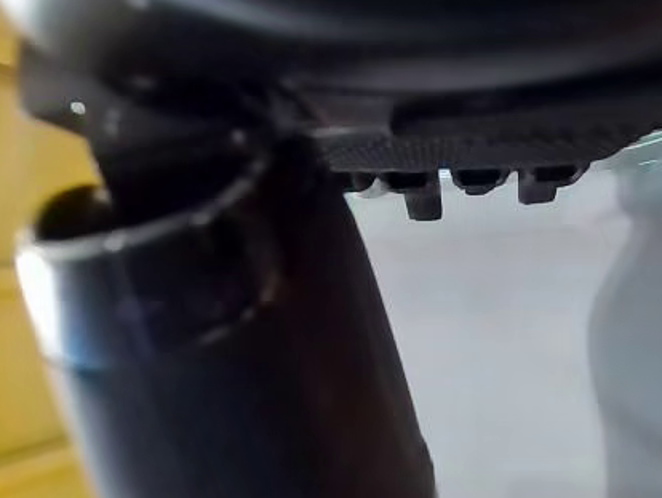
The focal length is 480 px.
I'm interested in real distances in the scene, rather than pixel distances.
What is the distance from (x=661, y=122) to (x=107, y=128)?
0.065 meters

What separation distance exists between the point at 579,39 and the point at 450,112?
0.60 inches

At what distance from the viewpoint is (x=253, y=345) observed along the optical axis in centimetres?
4.7

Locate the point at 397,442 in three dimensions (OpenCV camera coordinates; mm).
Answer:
(8, 23, 54)

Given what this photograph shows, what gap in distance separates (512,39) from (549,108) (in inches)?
0.42

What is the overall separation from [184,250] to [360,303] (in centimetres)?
1.9

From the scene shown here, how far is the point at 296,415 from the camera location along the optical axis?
4.7 cm

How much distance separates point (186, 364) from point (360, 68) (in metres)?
0.035

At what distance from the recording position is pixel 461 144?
0.215ft

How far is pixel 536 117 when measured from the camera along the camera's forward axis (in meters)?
0.057

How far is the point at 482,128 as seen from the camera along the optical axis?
0.060m

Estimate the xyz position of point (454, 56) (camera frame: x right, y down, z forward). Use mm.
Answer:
(13, -19, 49)

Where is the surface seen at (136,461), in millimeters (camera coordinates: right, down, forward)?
(-21, 23, 55)

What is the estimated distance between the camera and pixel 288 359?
0.153ft

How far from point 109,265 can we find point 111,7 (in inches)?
0.99

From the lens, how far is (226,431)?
51 mm

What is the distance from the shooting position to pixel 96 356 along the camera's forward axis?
5.3 cm

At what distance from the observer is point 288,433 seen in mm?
47
